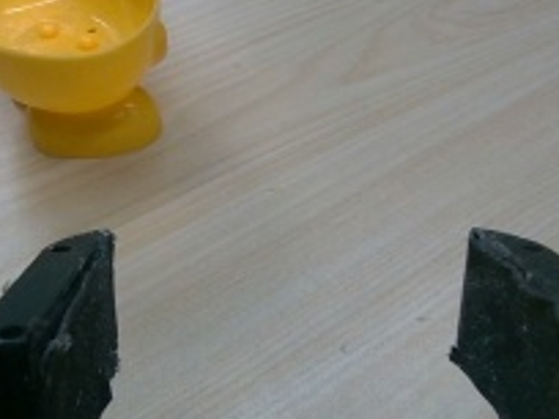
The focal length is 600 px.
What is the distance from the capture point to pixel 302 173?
220 mm

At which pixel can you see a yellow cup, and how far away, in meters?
(50, 23), 0.233 meters

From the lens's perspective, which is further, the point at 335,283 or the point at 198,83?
the point at 198,83

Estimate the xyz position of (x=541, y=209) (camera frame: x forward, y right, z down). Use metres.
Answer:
(0.212, 0.090, 0.000)

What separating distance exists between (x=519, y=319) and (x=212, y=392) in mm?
92

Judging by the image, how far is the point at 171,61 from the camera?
27.2 centimetres

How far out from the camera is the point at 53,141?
21.5cm

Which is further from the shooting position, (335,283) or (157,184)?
(157,184)

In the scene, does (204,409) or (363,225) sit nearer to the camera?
(204,409)

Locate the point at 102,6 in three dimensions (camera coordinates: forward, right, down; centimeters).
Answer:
(24.1, -7.2, -8.3)

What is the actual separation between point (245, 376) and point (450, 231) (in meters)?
0.088

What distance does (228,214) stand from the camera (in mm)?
204

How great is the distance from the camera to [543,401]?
8.1 centimetres

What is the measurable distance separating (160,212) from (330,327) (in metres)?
0.072

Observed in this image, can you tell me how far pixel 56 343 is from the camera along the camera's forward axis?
0.231 feet

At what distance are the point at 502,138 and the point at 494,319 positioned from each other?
163mm

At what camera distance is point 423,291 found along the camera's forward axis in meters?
0.184

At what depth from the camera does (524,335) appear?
86mm
